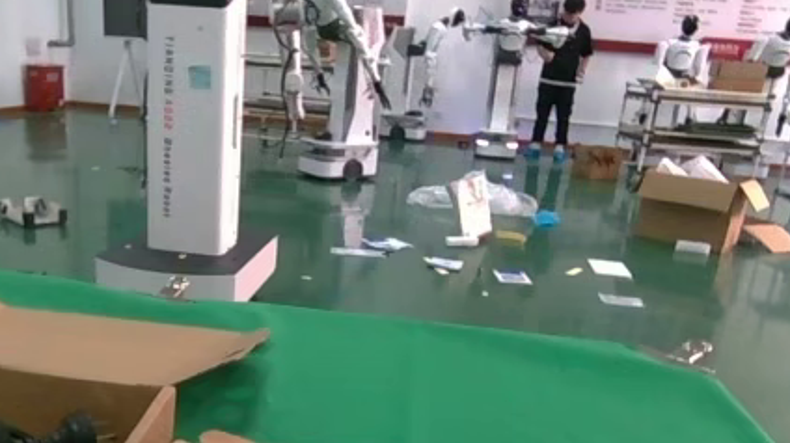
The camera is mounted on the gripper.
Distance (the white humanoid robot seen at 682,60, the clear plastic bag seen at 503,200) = 249.1 centimetres
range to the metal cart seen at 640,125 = 598.2 centimetres
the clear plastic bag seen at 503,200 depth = 480.7 centimetres
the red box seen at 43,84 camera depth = 664.4 centimetres
